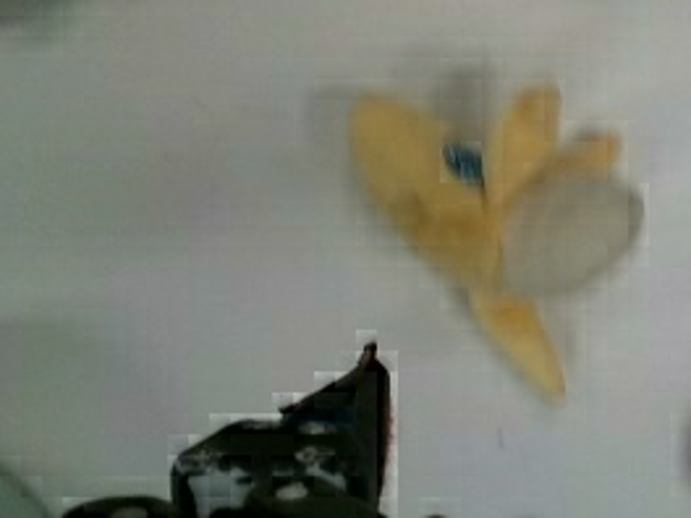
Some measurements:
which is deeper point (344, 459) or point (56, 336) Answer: point (56, 336)
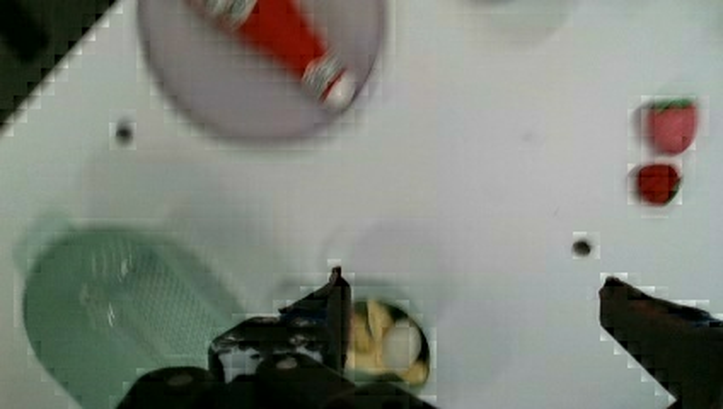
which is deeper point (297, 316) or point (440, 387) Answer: point (440, 387)
